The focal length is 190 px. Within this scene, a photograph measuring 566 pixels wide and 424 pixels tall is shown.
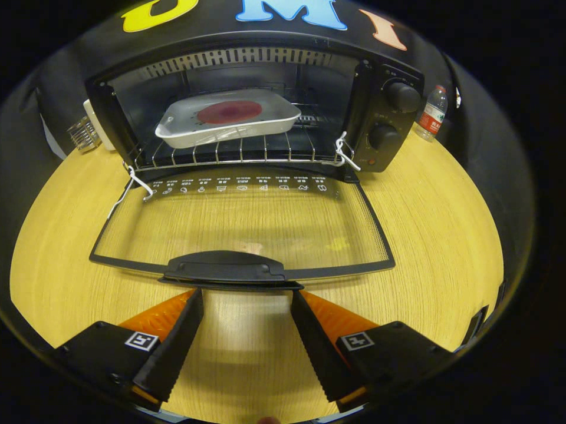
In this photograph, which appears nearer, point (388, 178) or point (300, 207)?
point (300, 207)

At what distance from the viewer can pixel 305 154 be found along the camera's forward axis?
18.6 cm

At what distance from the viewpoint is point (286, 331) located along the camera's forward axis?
0.428ft

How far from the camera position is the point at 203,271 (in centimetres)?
11.2

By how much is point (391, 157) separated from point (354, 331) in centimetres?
21.5

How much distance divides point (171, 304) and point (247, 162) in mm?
161

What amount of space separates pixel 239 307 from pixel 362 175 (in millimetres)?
235

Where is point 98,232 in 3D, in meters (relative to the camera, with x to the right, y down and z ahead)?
(-0.237, 0.029, 0.165)

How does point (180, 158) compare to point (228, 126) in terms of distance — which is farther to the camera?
point (180, 158)

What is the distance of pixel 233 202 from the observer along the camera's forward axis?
0.20m

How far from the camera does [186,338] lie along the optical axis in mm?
82

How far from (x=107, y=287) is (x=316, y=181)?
0.898ft

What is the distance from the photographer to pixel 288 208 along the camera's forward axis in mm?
201

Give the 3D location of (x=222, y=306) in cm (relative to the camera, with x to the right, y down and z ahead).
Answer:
(-4.8, 9.1, 13.8)

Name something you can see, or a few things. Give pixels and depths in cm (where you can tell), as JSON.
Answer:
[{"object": "wooden table", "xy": [430, 235]}, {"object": "rack", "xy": [241, 149], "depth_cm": 18.0}, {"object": "dark red patty", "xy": [229, 112], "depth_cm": 18.6}, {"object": "door handle", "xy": [226, 268], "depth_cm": 11.5}]

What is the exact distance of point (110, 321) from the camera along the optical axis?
0.331ft

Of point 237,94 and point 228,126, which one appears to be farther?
point 237,94

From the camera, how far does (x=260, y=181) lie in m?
0.21
